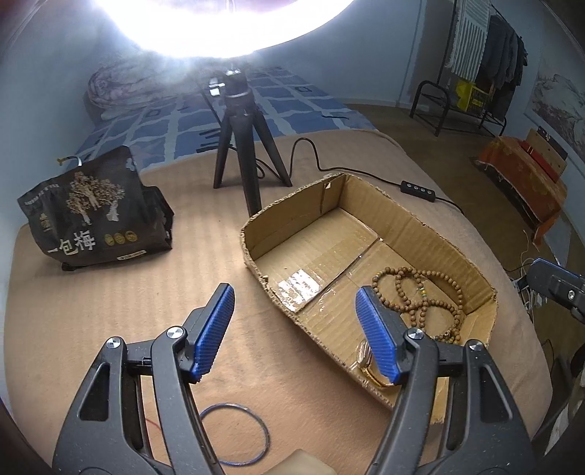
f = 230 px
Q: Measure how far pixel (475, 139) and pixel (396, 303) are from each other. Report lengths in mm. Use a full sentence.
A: From pixel (475, 139) to pixel (396, 303) it is 2319 millimetres.
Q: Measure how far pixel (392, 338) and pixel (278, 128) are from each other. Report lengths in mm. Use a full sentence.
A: From pixel (392, 338) to pixel (278, 128) it is 523 millimetres.
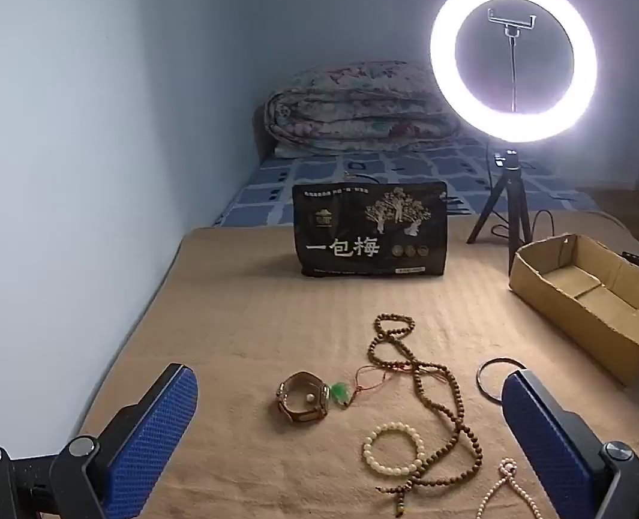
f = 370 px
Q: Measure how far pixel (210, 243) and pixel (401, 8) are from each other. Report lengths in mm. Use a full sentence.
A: From pixel (210, 243) to pixel (401, 8) it is 1381 millimetres.
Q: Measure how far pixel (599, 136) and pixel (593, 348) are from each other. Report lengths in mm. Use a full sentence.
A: From pixel (599, 136) to pixel (593, 348) it is 1913 millimetres.
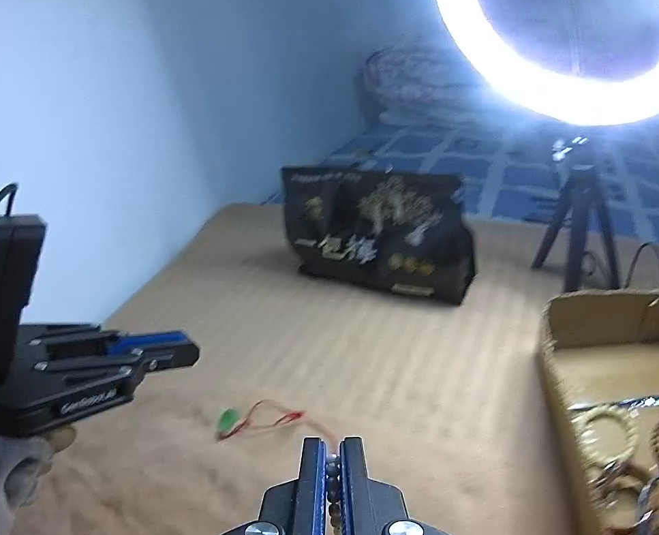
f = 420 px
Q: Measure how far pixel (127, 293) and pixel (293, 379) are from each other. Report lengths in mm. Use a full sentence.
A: From pixel (127, 293) to pixel (293, 379) it is 372 millimetres.
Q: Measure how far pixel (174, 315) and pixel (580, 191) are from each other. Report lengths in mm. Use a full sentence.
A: From pixel (174, 315) to pixel (580, 191) it is 518 millimetres.
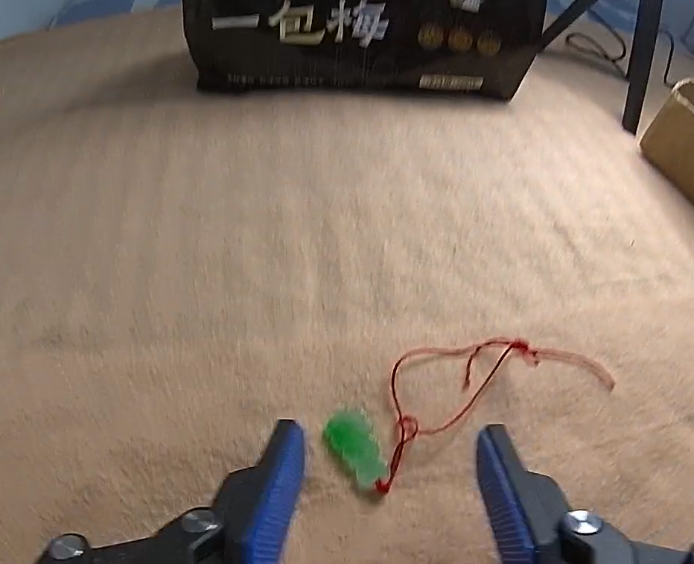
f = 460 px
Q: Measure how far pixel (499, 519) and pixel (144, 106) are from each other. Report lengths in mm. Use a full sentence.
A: From pixel (499, 519) to pixel (144, 106) it is 306 millimetres.
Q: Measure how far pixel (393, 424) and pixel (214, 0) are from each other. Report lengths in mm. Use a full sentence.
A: From pixel (393, 424) to pixel (214, 0) it is 260 millimetres.
